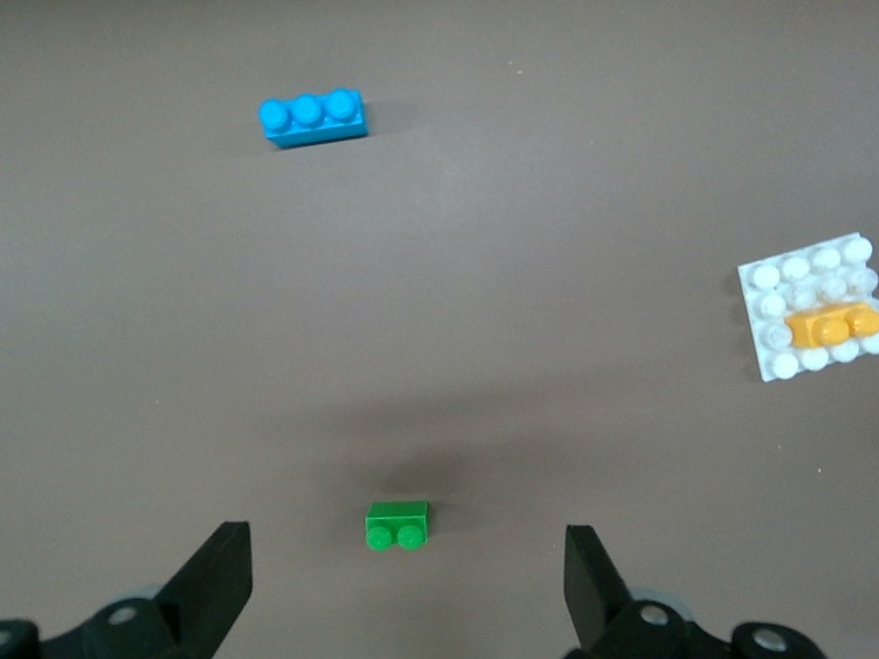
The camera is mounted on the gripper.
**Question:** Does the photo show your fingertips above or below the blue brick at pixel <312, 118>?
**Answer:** Below.

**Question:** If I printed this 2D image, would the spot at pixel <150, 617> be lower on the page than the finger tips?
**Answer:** Yes.

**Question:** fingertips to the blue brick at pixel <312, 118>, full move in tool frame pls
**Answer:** 11.3 cm to the left / 23.5 cm up / 35.2 cm forward.

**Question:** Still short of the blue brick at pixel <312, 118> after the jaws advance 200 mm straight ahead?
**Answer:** Yes.

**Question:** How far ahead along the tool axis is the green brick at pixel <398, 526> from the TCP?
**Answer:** 36.8 cm.

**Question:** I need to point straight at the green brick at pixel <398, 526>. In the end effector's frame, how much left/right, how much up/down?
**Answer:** 3.6 cm to the left / 16.7 cm down.

